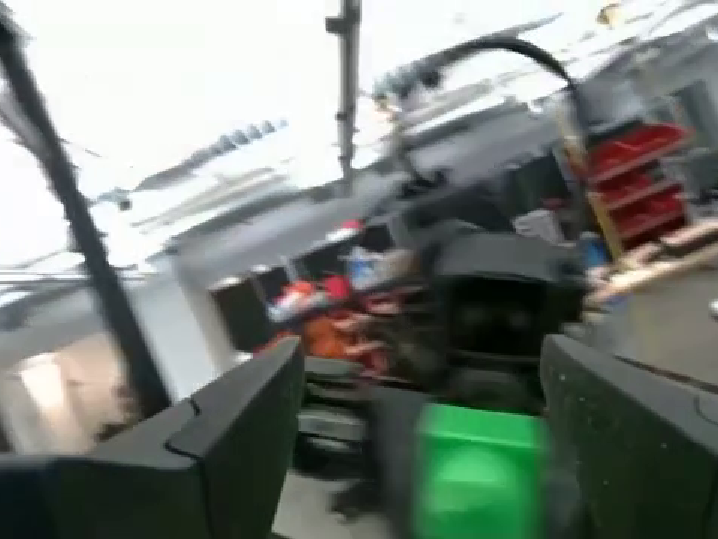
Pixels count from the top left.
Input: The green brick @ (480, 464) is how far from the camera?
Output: 129 millimetres
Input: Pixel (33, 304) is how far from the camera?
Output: 4772 millimetres
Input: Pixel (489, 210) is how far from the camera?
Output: 265 millimetres
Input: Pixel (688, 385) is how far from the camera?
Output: 2709 millimetres
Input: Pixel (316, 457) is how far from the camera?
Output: 246 millimetres
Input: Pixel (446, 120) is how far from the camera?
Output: 4805 millimetres
